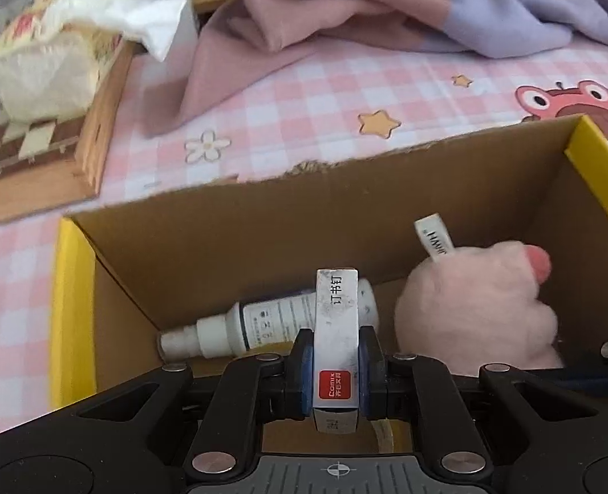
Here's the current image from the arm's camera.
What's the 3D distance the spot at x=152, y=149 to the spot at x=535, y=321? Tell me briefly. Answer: ~31.1 centimeters
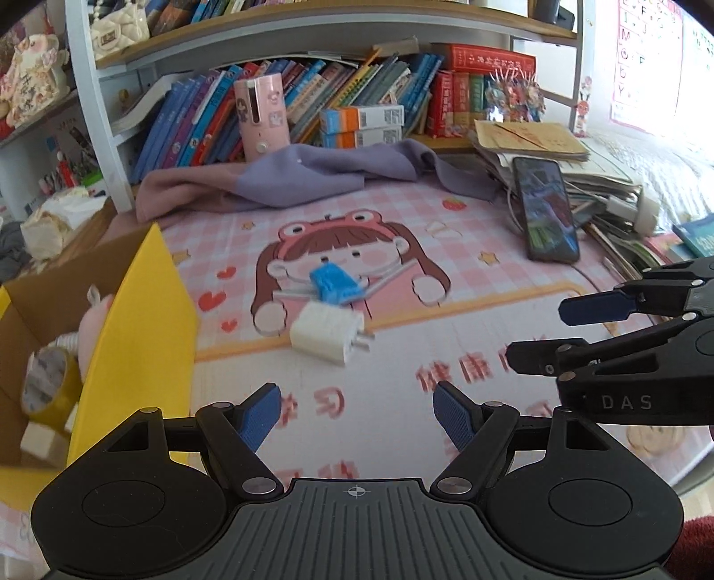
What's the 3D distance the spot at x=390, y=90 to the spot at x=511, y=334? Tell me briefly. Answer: ~51.6 centimeters
